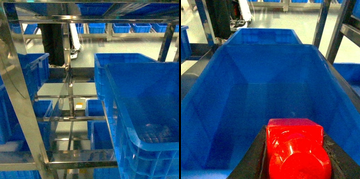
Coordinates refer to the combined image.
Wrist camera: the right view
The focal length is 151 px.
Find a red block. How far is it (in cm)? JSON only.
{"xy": [297, 149], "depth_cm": 6.6}
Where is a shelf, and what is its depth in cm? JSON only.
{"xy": [322, 22], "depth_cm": 85.5}
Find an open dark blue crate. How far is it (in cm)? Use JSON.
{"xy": [262, 86], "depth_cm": 59.9}
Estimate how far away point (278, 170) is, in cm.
6.5
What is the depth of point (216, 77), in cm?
42.3
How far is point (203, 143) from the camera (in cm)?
33.2
